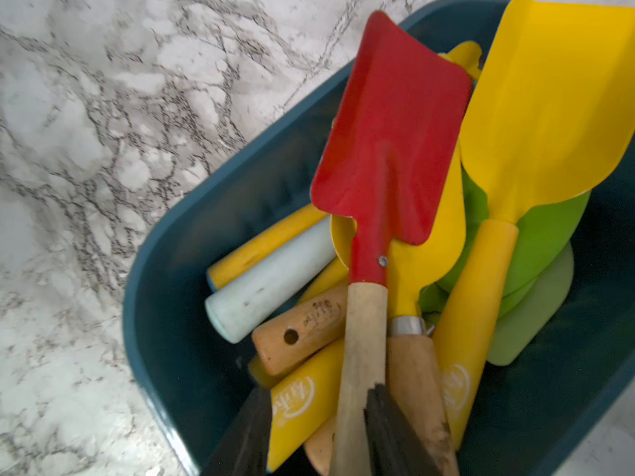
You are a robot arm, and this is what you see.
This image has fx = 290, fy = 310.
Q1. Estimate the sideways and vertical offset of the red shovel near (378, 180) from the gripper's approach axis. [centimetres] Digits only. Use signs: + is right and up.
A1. (2.5, 5.6)

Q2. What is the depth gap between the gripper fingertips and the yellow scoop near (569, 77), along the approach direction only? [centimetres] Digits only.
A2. 9.4

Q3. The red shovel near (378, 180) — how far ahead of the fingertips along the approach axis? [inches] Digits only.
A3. 2.2

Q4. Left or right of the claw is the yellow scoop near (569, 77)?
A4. right

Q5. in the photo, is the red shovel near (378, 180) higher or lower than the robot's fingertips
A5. higher

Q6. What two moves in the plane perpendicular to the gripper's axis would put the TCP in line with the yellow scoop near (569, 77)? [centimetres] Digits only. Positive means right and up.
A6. (11.9, 9.3)

